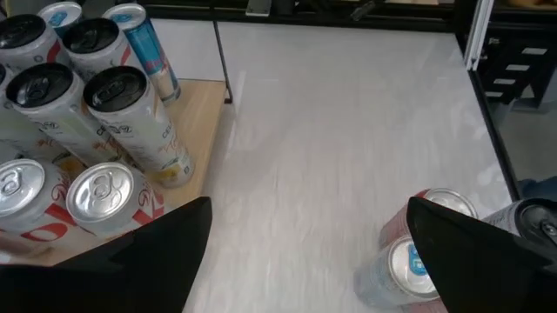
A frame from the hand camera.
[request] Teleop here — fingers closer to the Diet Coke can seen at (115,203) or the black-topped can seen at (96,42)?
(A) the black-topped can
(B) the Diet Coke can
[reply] B
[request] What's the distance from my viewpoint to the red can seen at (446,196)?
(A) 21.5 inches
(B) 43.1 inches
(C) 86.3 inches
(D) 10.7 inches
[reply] D
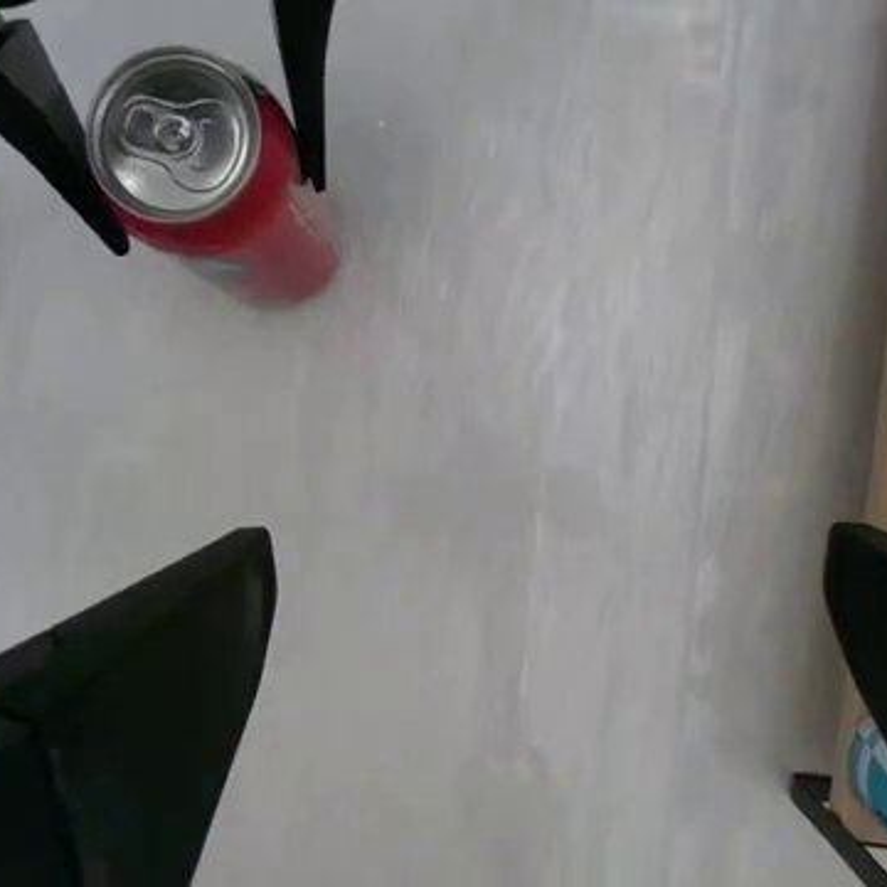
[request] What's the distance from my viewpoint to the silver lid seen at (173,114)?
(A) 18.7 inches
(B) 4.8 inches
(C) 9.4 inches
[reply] C
